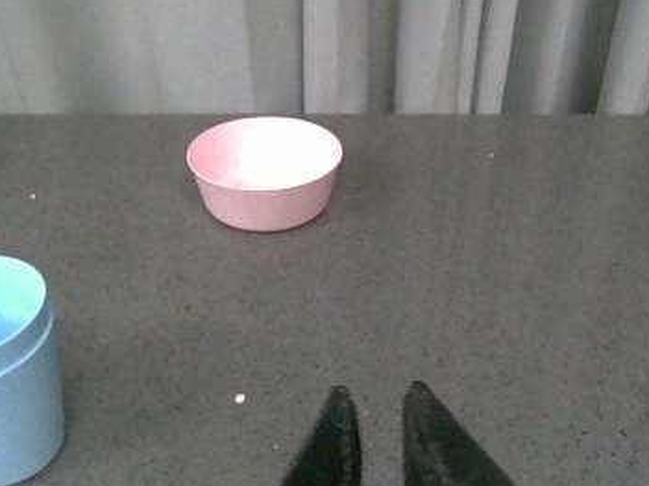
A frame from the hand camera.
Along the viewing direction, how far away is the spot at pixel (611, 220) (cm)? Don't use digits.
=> Fifty-eight centimetres
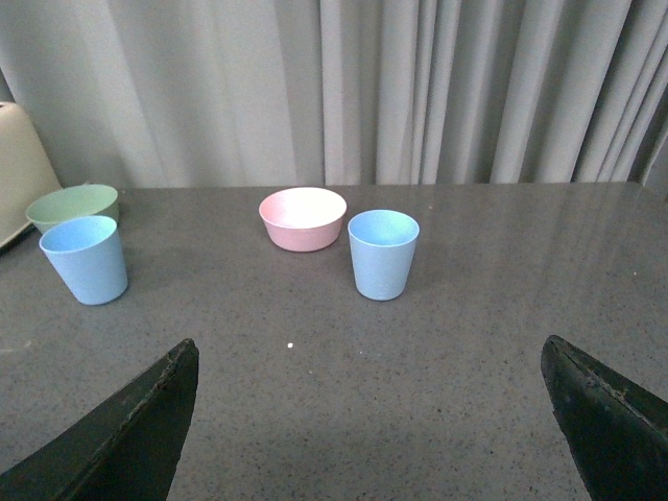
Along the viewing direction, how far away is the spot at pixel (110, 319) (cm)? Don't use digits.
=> Forty-five centimetres
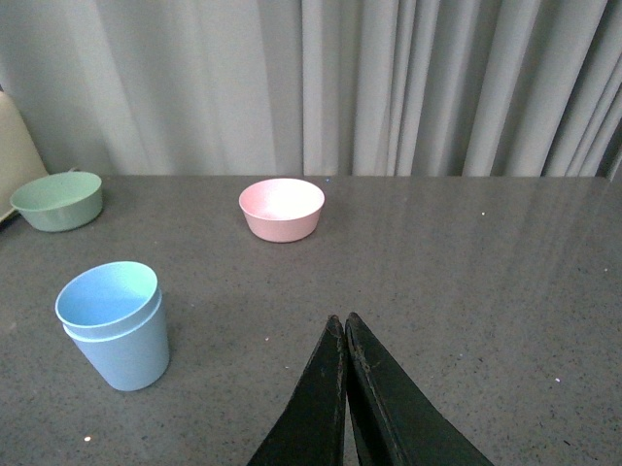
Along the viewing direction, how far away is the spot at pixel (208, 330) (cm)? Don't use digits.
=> Forty centimetres
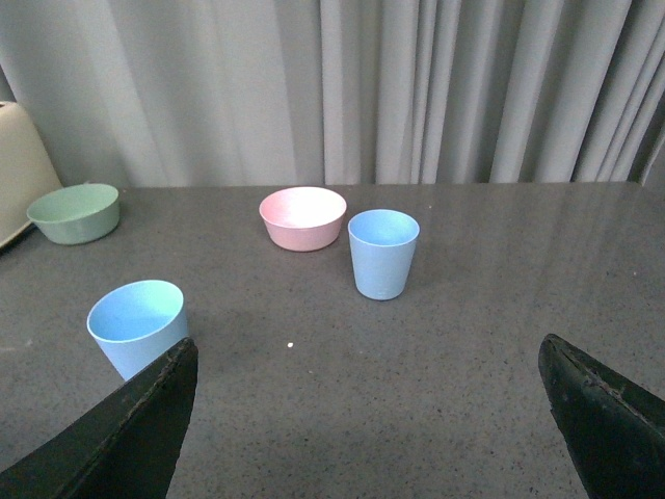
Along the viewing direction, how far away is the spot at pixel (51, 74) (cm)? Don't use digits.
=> Sixty-six centimetres
